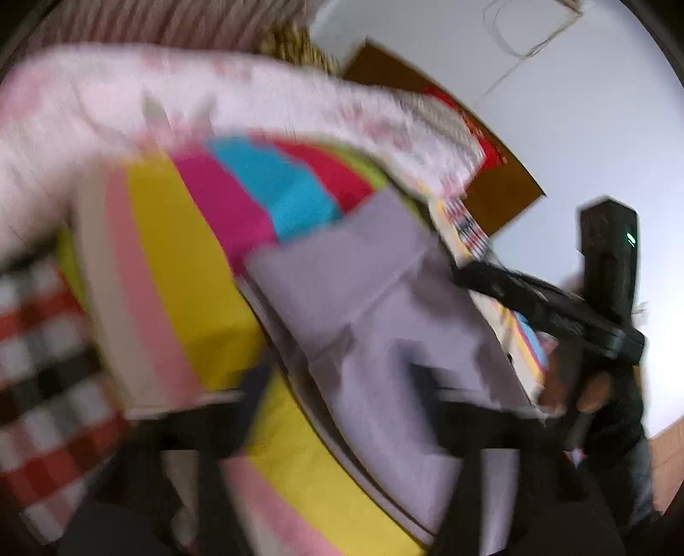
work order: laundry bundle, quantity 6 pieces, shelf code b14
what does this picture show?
a greyish-lilac piece of fabric lies on a brightly striped cloth, with black gripper parts in the foreground and another black device on the right.
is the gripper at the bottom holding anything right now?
no, its blurry dark fingers look open with nothing clearly held between them.
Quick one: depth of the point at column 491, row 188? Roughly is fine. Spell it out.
One thousand two hundred sixty-nine millimetres
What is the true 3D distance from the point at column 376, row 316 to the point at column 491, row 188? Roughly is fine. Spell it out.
One thousand five hundred eight millimetres
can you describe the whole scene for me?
a greyish-lilac fabric item is spread over bedding-like cloth with yellow, pink, blue and red stripes. around it are a pale pink floral fabric and a red, black and white checked one, with a plain pale wall behind. a black device is held at the right side, and blurry dark gripper fingers show at the bottom.
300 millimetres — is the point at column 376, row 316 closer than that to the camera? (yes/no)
Yes
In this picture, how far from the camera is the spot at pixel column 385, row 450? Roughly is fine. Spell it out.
One hundred thirteen millimetres
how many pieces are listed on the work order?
the work order lists 6 pieces.
